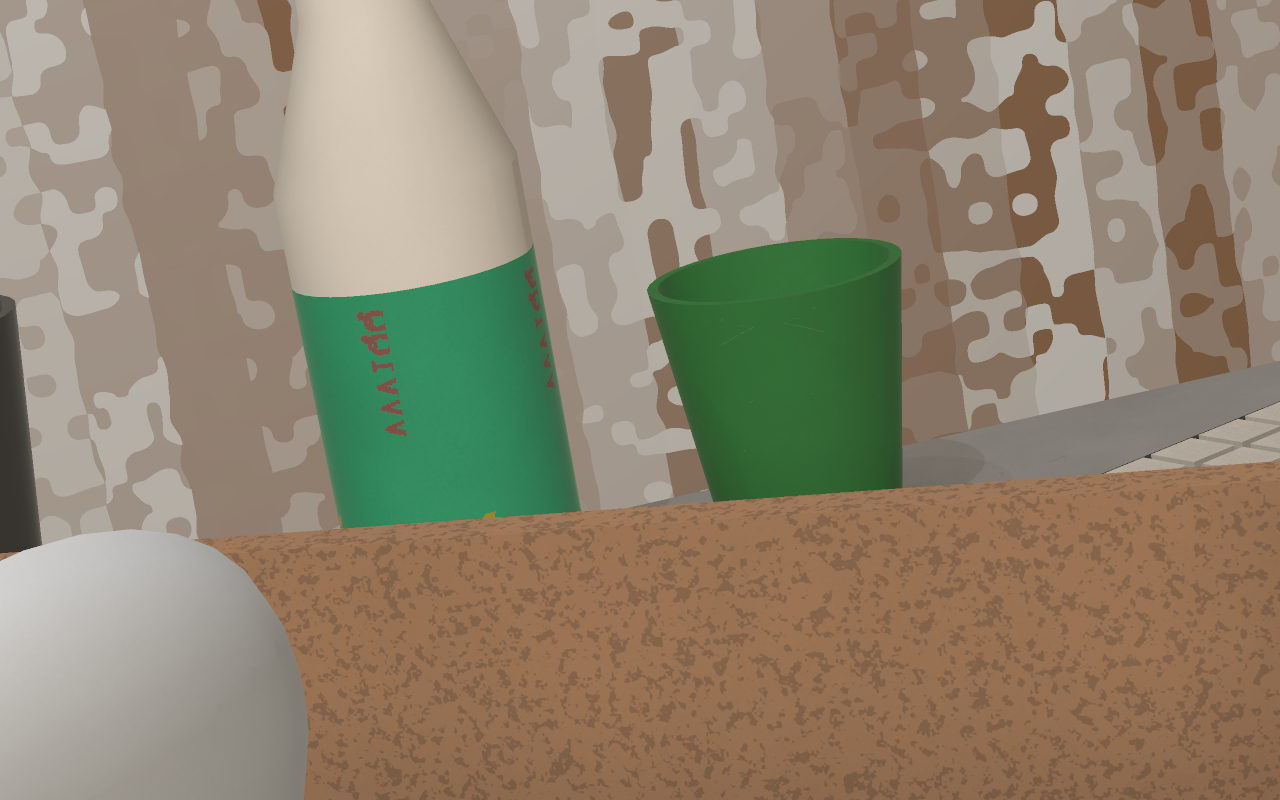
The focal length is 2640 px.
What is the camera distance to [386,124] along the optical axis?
0.61m

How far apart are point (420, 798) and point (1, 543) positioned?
0.19 meters

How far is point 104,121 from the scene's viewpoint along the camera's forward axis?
3.402ft

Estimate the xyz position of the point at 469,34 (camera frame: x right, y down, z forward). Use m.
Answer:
(-0.068, -0.147, 1.061)

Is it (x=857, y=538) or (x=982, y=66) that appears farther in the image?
(x=982, y=66)

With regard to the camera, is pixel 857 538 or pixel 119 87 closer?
pixel 857 538

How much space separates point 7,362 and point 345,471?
122mm

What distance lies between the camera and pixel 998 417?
45.15 inches

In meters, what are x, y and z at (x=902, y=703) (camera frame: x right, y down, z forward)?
(0.054, 0.062, 0.541)

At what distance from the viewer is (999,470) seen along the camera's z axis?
2.608ft

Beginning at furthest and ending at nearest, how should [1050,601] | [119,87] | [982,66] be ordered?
[982,66] > [119,87] > [1050,601]

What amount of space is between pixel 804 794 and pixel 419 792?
0.285 feet

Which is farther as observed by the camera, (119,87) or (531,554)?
(119,87)

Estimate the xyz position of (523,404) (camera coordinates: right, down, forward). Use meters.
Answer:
(-0.028, 0.001, 0.636)

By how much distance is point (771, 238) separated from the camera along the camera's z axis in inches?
43.58

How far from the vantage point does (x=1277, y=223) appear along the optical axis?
1.16 metres

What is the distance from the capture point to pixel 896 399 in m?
0.74

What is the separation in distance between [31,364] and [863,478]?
0.44 metres

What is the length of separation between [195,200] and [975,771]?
587 mm

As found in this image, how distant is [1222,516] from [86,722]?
0.826 feet

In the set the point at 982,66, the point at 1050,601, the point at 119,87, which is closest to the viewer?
the point at 1050,601

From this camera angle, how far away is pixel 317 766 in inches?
23.01

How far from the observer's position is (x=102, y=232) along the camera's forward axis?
1.05 meters
